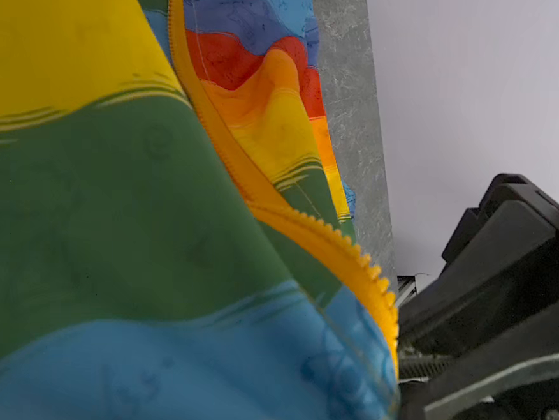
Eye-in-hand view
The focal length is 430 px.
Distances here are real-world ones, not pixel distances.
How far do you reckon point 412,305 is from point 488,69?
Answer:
623mm
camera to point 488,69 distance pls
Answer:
612mm
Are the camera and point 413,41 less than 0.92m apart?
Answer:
Yep
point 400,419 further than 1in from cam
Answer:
Yep
